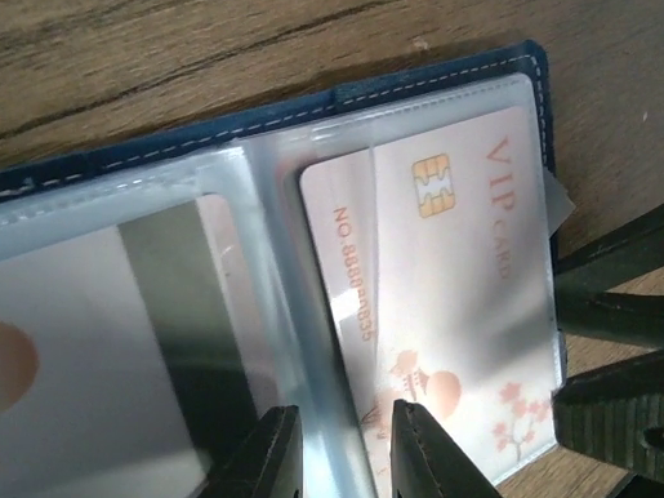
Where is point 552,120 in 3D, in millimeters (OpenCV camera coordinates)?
(57, -33, 129)

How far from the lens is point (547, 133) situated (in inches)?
4.93

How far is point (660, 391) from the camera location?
8.4 cm

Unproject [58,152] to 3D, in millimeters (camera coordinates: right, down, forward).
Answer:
(-43, -15, 80)

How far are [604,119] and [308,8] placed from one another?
0.308 feet

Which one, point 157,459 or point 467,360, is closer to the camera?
point 157,459

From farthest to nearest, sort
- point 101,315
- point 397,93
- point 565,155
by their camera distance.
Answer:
point 565,155
point 397,93
point 101,315

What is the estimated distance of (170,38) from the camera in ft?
0.28

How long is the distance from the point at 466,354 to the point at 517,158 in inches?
1.76

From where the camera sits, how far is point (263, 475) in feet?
0.22

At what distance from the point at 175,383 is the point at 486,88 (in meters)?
0.08

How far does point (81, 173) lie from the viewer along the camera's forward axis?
7.9 centimetres

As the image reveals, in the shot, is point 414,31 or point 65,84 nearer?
point 65,84

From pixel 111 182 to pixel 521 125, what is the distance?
0.270ft

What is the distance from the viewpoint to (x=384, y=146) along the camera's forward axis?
0.10m

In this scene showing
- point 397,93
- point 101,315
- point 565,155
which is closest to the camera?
point 101,315

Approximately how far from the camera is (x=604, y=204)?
147 millimetres

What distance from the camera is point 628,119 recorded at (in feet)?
0.48

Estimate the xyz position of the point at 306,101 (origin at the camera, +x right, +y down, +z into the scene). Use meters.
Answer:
(-0.005, -0.028, 0.095)

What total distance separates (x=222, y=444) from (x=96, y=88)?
0.06m

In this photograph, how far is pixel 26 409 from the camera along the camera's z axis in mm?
76

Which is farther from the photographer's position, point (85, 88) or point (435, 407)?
point (435, 407)
